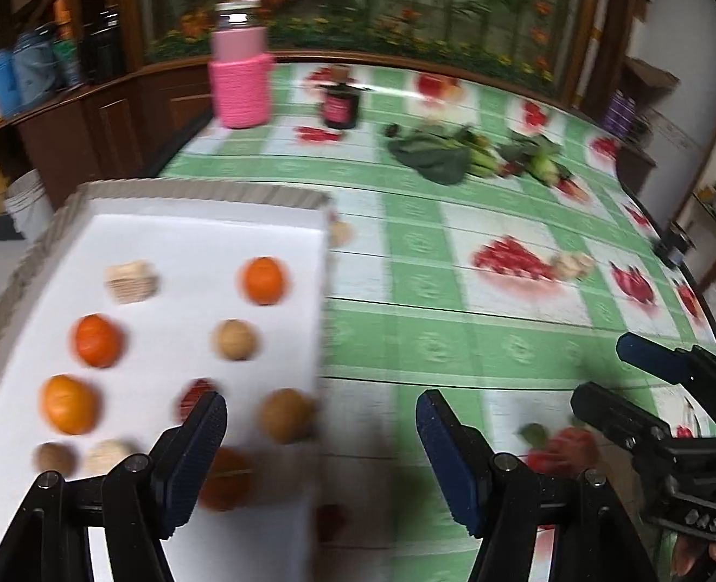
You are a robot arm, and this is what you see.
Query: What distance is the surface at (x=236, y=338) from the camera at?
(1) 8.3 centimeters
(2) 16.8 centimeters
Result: 2
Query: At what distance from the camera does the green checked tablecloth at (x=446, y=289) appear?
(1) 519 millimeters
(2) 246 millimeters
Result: 2
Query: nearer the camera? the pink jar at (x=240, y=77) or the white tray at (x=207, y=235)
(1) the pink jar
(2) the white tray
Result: 2
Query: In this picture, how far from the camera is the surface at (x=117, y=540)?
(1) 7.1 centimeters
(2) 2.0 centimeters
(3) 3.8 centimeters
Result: 3
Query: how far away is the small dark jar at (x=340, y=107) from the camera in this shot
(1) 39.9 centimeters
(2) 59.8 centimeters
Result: 1
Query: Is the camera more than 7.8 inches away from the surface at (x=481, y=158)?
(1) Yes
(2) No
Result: 1
